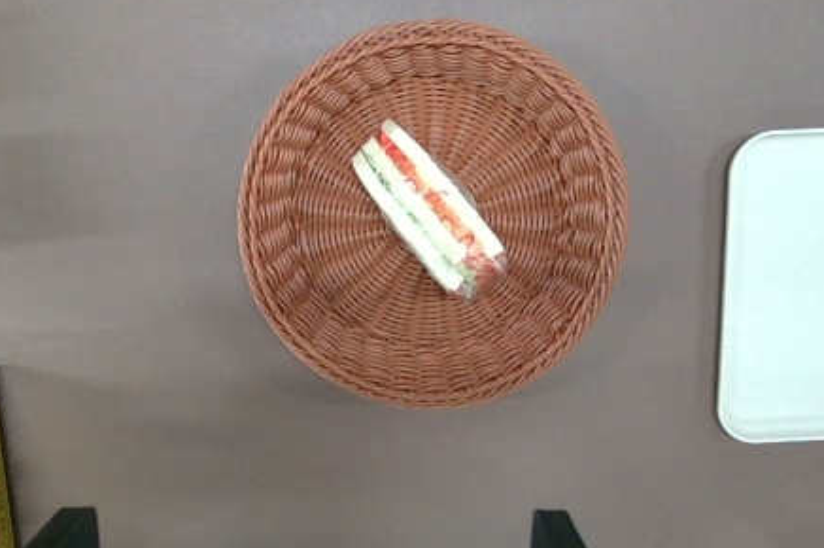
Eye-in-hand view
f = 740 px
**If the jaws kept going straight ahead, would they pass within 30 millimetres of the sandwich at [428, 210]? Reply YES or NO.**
NO

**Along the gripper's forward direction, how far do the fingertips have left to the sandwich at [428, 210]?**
365 millimetres

